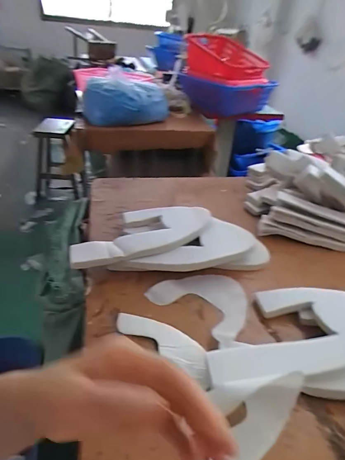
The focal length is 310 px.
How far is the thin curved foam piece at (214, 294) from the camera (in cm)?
62.0
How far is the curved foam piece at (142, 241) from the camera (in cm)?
71.9
